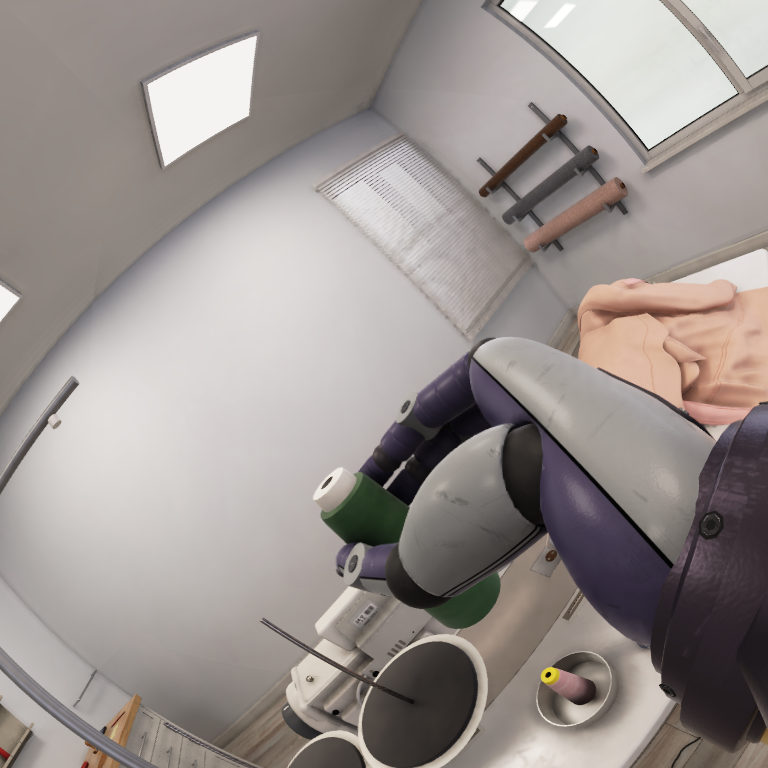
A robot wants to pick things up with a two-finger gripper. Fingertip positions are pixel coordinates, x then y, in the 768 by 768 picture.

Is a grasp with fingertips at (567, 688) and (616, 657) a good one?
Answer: No

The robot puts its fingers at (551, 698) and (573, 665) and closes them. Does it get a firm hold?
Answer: Yes

